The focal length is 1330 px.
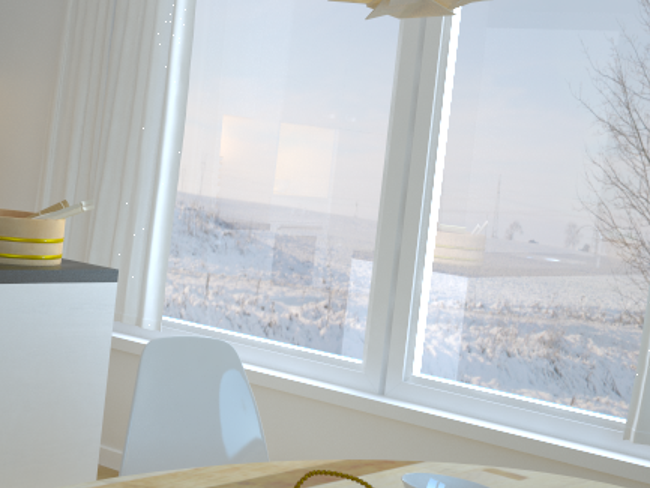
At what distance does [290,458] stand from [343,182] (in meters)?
1.03

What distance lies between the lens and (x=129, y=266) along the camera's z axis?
5.25m

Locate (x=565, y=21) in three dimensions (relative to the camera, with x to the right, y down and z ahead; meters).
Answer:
(0.78, -0.73, 4.47)

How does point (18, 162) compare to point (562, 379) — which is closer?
point (562, 379)

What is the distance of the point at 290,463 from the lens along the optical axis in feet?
9.10

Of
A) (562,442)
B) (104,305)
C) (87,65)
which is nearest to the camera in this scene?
(104,305)

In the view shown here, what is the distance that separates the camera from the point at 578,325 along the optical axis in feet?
14.6

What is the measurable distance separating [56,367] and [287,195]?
1.47 meters

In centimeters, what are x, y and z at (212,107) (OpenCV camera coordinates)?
(-45, -55, 529)

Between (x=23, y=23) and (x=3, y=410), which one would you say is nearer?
(x=3, y=410)

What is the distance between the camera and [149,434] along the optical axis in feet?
10.1

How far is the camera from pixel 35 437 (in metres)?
3.86

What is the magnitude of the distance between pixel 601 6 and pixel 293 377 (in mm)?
1700

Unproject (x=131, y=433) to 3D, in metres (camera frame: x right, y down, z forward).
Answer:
(-0.44, 0.43, 3.03)

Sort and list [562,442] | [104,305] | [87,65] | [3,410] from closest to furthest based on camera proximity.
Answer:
[3,410] → [104,305] → [562,442] → [87,65]

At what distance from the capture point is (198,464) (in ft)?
10.4

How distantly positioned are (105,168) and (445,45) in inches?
58.9

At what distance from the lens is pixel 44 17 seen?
225 inches

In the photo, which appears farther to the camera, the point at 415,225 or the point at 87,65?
the point at 87,65

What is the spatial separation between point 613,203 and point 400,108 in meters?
0.83

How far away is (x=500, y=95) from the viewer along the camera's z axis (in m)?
4.59

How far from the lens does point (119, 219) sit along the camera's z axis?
208 inches

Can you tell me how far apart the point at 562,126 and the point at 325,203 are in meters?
0.96
